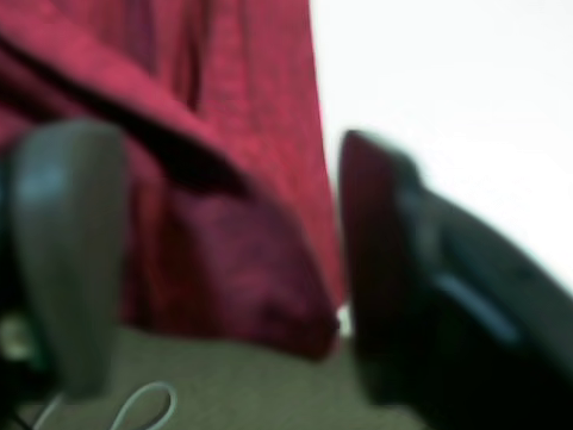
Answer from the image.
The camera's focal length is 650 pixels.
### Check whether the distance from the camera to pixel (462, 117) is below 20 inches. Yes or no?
Yes

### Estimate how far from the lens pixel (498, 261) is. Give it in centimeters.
7.9 centimeters

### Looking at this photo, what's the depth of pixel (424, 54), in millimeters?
161 millimeters

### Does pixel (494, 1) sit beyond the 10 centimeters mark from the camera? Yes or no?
Yes

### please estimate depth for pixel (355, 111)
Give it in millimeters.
155 millimeters

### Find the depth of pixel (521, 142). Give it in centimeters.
16.5 centimeters

